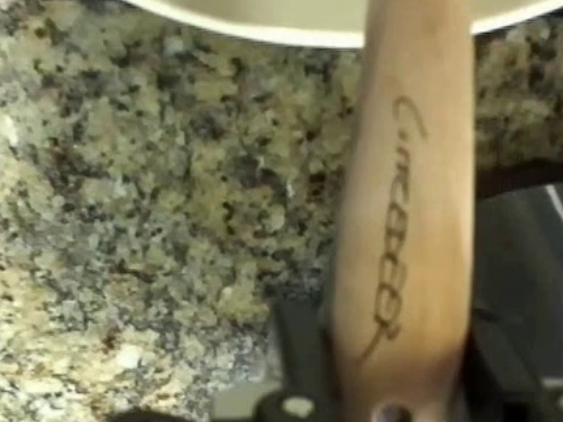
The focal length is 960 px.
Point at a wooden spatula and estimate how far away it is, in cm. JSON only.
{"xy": [404, 220], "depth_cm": 15.4}
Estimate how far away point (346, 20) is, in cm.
25.7
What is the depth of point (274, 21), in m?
0.253
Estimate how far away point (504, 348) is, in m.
0.149
